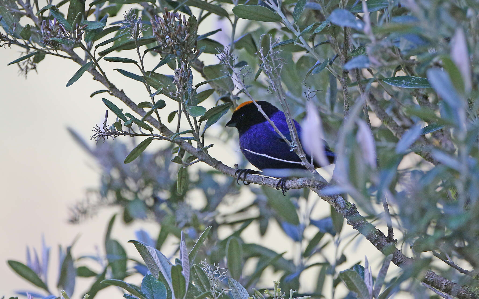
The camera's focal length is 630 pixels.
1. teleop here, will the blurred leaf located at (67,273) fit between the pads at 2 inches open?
yep
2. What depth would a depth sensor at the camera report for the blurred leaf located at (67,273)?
approx. 28.2 inches
